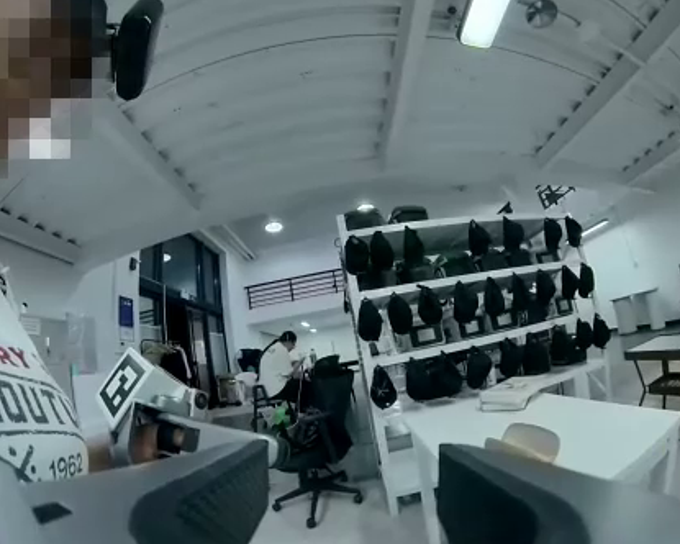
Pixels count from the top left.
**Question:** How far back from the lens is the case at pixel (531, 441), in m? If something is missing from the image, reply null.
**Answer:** 0.40 meters

